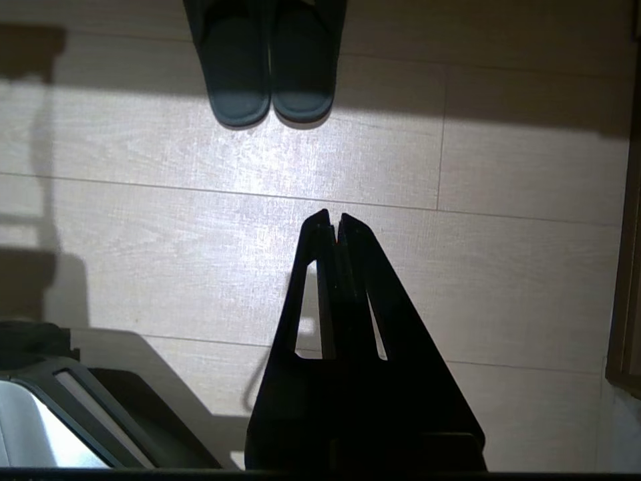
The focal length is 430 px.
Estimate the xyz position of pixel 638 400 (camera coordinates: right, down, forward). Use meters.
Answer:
(0.421, 0.212, 0.583)

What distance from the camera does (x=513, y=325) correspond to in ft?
1.89

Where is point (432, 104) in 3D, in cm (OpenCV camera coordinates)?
(14.7, -18.0, 57.5)

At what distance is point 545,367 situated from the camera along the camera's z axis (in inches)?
22.73

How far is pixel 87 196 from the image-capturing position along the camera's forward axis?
55.5 cm

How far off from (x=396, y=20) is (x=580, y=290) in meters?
0.43

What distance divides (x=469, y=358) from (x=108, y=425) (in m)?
0.43

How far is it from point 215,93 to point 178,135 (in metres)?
0.07

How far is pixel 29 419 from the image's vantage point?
0.31 m

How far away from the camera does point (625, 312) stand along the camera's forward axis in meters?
0.57

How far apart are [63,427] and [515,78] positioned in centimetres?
63.4

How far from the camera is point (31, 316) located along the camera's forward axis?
1.801 feet

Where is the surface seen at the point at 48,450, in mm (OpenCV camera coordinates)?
(-204, 158, 312)

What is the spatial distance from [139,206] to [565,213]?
0.56 meters

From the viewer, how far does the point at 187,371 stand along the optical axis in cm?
55.6

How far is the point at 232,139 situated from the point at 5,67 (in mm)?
319

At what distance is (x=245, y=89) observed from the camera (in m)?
0.55

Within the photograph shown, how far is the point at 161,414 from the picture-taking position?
55.3 cm
